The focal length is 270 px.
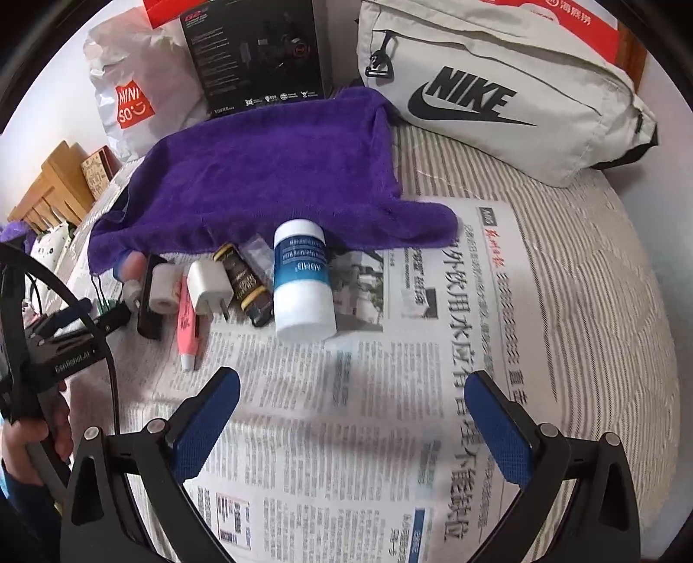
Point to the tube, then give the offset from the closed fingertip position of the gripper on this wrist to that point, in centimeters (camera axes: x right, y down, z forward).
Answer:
(304, 282), offset (-2.8, -4.3, 2.1)

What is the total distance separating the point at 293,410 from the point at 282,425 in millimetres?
11

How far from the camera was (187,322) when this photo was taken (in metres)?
0.17

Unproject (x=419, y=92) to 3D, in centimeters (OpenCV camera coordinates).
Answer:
(7.6, -22.8, 23.0)

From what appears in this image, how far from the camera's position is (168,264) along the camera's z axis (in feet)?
0.58

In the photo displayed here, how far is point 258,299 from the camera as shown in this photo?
17.3cm

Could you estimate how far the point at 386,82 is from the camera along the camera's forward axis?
0.24 meters

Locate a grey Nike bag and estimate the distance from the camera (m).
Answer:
(498,91), 0.181 m

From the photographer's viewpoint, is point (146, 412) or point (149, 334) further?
point (149, 334)

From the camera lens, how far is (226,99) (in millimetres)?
329

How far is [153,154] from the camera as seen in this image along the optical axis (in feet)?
0.88

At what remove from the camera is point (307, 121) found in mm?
279

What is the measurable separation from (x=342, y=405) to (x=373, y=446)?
0.098ft

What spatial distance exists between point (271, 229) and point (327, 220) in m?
0.04

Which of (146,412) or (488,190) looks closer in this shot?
(146,412)

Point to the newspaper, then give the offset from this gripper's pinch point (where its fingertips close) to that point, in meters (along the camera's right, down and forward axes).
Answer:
(367, 412), offset (0.008, 0.031, 0.012)

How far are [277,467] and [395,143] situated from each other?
0.32m

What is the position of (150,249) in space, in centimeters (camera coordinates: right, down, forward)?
(-19.8, -4.4, 20.4)

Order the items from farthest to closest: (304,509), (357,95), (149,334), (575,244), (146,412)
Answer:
(357,95) > (575,244) > (149,334) > (146,412) > (304,509)

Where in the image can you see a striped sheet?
[605,282]

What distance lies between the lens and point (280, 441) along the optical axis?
13.1 cm
